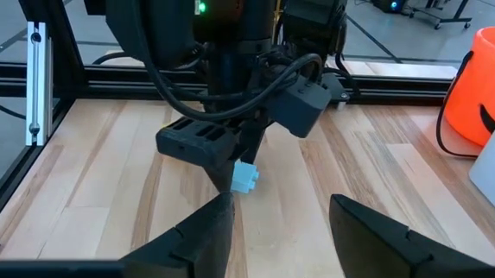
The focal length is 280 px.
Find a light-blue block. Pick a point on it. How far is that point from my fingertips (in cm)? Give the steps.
Where the fingertips would meet: pixel (283, 204), depth ≈ 10.9 cm
Light-blue block: pixel (244, 173), depth ≈ 31.6 cm
Forward = object depth − fingertip depth = 31.6 − 10.9 = 20.7 cm
Right of the fingertips ≈ -2.3 cm
Down from the fingertips ≈ 0.1 cm
Total distance = √(forward² + right² + down²) = √(20.7² + (-2.3)² + 0.1²) = 20.8 cm
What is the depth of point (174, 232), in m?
0.07
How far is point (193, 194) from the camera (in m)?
0.31
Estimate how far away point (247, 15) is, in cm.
20.8
